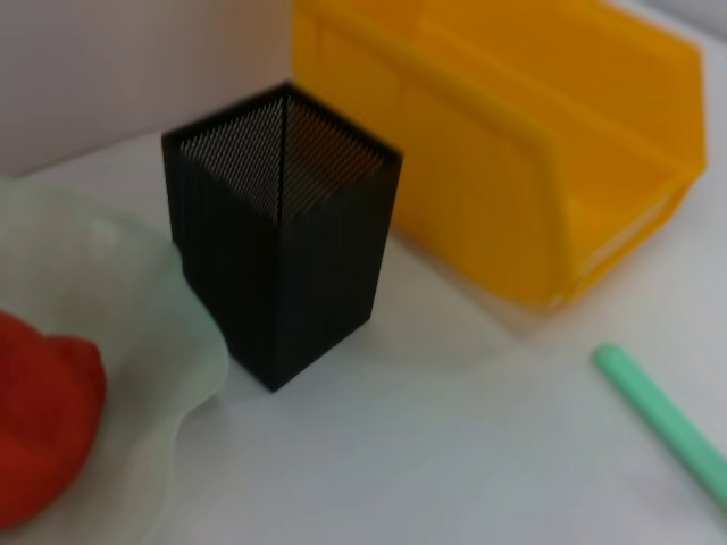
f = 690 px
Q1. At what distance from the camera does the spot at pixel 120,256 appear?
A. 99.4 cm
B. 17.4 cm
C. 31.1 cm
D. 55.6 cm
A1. C

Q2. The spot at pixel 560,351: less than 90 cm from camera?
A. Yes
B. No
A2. A

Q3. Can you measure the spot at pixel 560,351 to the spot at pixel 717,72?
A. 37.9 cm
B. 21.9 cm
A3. A

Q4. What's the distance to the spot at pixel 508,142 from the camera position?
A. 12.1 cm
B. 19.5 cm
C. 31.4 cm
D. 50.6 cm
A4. C

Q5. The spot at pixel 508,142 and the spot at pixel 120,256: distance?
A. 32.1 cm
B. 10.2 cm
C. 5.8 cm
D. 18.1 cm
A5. D

